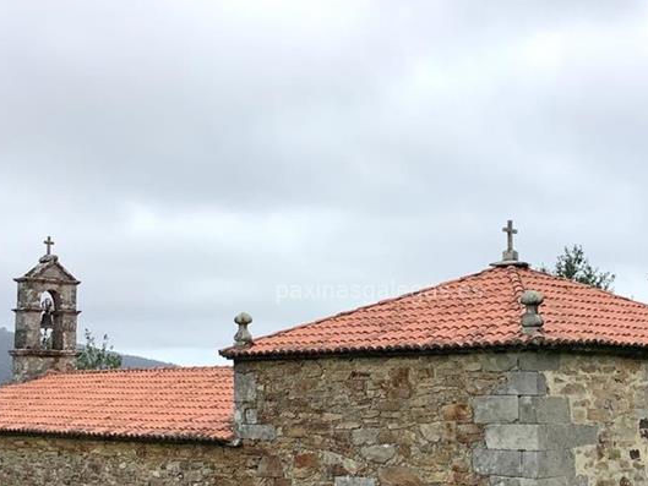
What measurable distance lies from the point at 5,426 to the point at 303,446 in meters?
6.81

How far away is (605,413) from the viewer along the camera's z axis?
38.9 feet

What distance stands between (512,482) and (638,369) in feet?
7.75

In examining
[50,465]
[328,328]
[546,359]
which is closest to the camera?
[546,359]

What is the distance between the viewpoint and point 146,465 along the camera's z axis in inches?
600

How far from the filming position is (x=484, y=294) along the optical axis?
1314cm

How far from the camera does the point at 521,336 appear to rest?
36.8 ft

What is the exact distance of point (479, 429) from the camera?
11.5 meters

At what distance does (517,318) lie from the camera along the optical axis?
38.9 feet

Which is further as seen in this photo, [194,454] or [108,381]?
[108,381]

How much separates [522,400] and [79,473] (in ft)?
26.4

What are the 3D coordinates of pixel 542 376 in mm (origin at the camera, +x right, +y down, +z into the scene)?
(2369, 1452, 11233)

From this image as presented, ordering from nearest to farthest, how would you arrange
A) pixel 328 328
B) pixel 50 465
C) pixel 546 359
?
pixel 546 359
pixel 328 328
pixel 50 465

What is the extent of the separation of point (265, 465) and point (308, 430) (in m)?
0.92

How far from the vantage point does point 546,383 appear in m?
11.3

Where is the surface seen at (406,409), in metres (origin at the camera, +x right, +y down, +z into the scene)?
(0.96, 1.96, 12.19)

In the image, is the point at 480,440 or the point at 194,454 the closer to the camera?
the point at 480,440

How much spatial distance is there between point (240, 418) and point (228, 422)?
0.76 meters

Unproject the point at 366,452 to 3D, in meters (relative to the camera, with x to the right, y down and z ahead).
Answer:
(0.52, 2.53, 12.53)

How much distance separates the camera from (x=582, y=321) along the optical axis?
12.5 m

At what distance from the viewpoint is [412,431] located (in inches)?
477

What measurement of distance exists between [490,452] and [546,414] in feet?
2.51

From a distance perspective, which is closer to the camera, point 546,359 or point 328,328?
point 546,359
